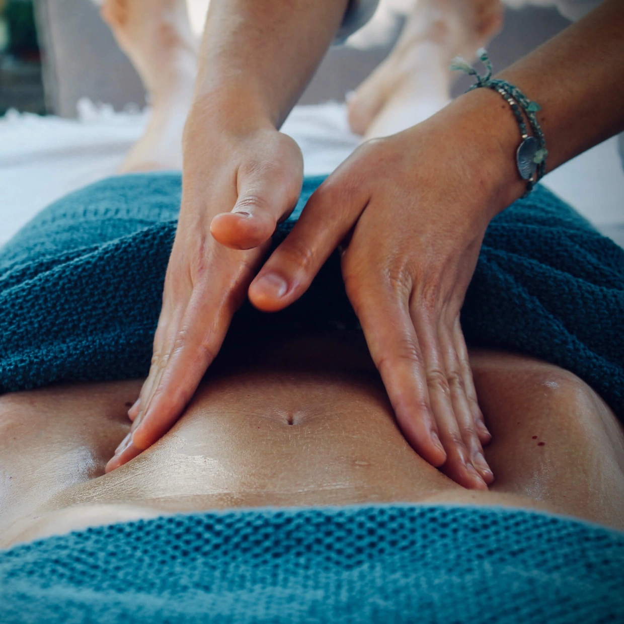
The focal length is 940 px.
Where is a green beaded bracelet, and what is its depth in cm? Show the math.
Pixel: (519, 106)
Opposite edges: (477, 51), (543, 174)
Apparent size = √((543 − 477)² + (174 − 51)²) = 140 px
Real size ≈ 6.2 cm
Distance from the camera = focal length × real size / apparent size = 940 × 6.2 / 140 = 41.6 cm
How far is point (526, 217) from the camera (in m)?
0.46
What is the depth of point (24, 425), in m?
0.38
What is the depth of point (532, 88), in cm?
42.0
